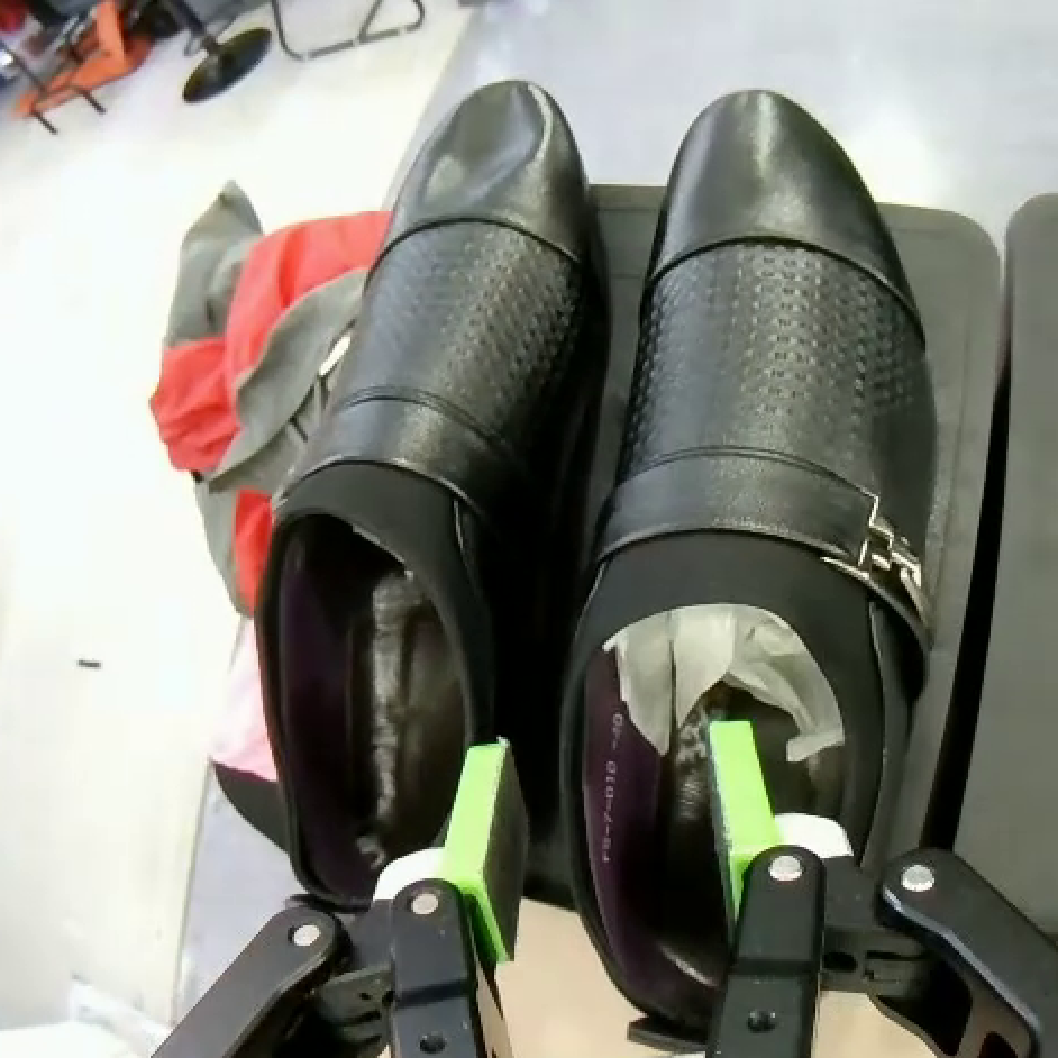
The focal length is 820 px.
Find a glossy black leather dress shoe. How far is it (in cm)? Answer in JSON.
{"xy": [778, 461], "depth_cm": 17.5}
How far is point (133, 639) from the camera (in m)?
1.561
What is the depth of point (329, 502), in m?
0.183
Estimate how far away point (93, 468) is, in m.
1.754
